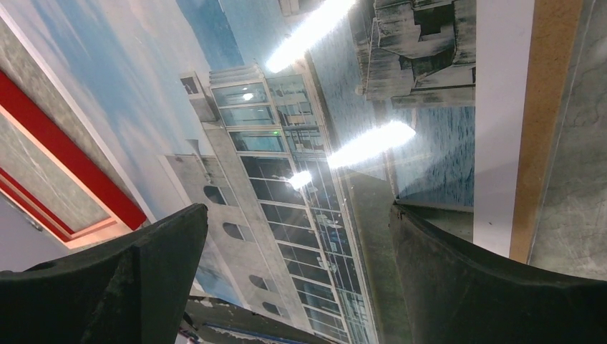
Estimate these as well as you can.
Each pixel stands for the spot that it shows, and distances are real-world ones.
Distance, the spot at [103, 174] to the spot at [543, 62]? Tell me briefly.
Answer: Approximately 35.1 cm.
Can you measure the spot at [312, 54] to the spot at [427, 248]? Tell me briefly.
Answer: Straight line: 8.5 cm.
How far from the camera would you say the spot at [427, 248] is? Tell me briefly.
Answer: Roughly 10.0 cm.
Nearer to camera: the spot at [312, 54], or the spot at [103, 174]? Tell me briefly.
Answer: Going with the spot at [312, 54].
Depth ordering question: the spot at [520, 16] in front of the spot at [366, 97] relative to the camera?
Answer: Yes
